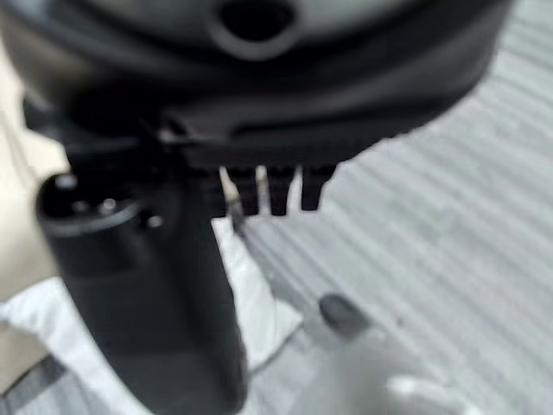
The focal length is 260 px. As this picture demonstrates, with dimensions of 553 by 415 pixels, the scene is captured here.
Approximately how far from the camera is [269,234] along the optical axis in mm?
668

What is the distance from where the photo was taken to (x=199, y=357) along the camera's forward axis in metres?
0.066

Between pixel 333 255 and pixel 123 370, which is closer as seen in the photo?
pixel 123 370

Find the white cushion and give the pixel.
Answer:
[251, 303]

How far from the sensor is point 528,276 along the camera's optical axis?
1.732 feet

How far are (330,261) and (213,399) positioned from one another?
21.87 inches

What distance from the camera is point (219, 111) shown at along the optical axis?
0.048 m

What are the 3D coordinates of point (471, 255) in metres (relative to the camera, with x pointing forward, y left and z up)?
(0.563, -0.423, -0.084)

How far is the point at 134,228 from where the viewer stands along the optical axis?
4.8cm

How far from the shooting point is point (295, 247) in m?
0.641

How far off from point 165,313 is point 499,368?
0.662 meters

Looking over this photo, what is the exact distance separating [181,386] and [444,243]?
0.650m

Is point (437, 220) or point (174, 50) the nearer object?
point (174, 50)

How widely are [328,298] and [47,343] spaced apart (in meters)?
0.486

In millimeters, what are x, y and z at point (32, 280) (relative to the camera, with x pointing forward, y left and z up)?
(342, 321, -84)

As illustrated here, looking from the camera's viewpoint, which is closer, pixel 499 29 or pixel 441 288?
pixel 499 29

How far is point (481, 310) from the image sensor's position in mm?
520

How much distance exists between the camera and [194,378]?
2.75 inches
